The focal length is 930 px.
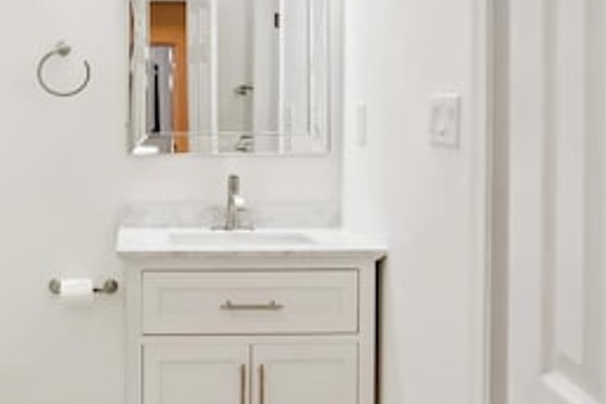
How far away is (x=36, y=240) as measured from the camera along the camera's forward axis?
10.1 ft

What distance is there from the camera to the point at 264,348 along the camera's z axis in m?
2.65

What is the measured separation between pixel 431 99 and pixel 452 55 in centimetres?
17

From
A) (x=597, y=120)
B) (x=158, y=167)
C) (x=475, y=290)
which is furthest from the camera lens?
(x=158, y=167)

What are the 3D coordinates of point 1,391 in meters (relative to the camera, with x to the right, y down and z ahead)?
(-1.02, 0.64, 3.11)

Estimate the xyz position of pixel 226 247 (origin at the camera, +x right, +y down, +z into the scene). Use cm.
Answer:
(-22, 13, 269)

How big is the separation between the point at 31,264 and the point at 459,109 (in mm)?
1650

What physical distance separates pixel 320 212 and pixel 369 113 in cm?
54

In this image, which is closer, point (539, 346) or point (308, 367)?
point (539, 346)

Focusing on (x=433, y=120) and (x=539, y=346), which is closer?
(x=539, y=346)

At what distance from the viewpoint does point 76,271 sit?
10.2 feet

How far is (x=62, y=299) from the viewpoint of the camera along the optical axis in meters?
3.09

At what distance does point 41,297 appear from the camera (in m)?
3.10

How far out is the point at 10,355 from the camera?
122 inches

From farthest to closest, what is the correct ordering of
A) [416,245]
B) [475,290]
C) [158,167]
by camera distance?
[158,167] → [416,245] → [475,290]

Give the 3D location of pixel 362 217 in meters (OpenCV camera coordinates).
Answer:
(0.17, 0.04, 2.95)

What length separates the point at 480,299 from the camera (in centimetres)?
202

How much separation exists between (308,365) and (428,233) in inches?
23.6

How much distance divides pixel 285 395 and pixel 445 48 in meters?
1.09

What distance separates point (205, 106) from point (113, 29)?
0.41 meters

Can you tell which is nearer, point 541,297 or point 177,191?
point 541,297

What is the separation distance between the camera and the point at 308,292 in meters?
2.67

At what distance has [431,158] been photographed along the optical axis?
2.28 meters
